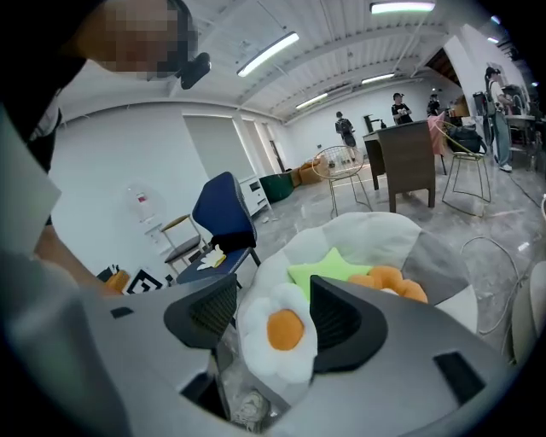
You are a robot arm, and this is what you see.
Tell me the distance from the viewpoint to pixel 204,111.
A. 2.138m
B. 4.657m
A.
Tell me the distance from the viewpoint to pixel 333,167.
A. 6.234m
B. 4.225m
B.
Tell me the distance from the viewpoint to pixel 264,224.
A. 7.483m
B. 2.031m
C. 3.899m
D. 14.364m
B.
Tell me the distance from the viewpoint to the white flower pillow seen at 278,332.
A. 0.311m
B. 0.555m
A.
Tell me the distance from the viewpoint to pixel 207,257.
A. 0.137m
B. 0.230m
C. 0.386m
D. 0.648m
D.
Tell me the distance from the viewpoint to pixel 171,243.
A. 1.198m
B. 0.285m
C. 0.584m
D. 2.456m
A.
